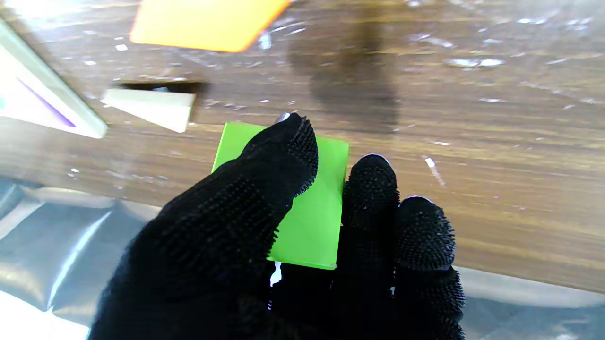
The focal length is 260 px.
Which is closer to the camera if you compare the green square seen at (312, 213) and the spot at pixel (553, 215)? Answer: the green square seen at (312, 213)
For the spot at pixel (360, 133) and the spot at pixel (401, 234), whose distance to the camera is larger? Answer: the spot at pixel (360, 133)
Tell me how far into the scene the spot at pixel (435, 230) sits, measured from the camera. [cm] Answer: 9.0 centimetres
